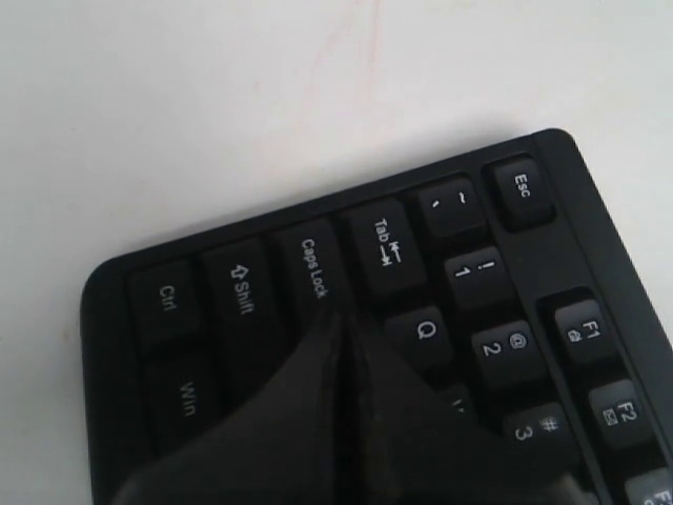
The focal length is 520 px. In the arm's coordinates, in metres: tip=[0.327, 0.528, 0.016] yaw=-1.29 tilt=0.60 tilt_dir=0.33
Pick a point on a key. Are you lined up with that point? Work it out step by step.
Key: pixel (162, 294)
Where the gripper would land if lowered straight down: (342, 374)
Offset right in the picture ≈ -0.045 m
Offset up in the picture ≈ 0.019 m
Picture right, in the arm's axes = (cos(yaw), sin(yaw)) = (cos(-1.29), sin(-1.29)) = (0.277, -0.961)
Picture up, in the arm's axes = (-sin(yaw), cos(yaw)) = (0.961, 0.277)
Move = offset right × picture right + offset up × picture up = -0.045 × (0.277, -0.961) + 0.019 × (0.961, 0.277) = (0.006, 0.049) m
Target = tip + move = (0.327, 0.528) + (0.006, 0.049) = (0.333, 0.577) m
Length of the move = √(0.006² + 0.049²) = 0.049 m
Lined up (within 0.02 m)? 0.049 ≥ 0.02, so no
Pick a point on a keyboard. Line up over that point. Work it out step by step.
Keyboard: pixel (485, 258)
Where the gripper would land if lowered straight down: (342, 374)
Offset right in the picture ≈ 0.036 m
Offset up in the picture ≈ 0.029 m
Picture right, in the arm's axes = (cos(yaw), sin(yaw)) = (cos(-1.29), sin(-1.29)) = (0.277, -0.961)
Picture up, in the arm's axes = (-sin(yaw), cos(yaw)) = (0.961, 0.277)
Move = offset right × picture right + offset up × picture up = 0.036 × (0.277, -0.961) + 0.029 × (0.961, 0.277) = (0.038, -0.027) m
Target = tip + move = (0.327, 0.528) + (0.038, -0.027) = (0.365, 0.501) m
Length of the move = √(0.038² + (-0.027)²) = 0.047 m
Lined up before the move (within 0.02 m)? 0.047 ≥ 0.02, so no
